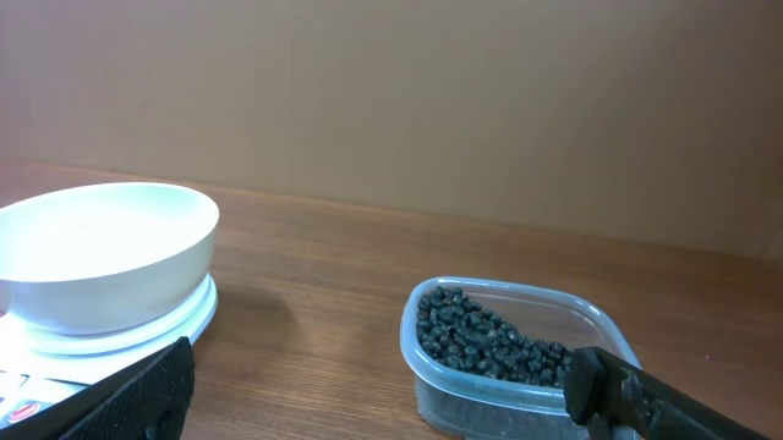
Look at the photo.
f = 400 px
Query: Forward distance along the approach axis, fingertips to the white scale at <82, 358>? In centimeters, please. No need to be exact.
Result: 14
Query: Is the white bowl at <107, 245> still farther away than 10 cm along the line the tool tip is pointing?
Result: yes
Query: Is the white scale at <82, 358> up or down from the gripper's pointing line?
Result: down
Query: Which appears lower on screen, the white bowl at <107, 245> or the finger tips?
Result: the finger tips
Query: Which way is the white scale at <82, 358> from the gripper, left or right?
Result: left
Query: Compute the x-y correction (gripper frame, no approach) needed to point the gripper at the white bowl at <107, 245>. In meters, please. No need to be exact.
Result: left: 0.26, down: 0.10
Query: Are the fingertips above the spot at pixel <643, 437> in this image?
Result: yes
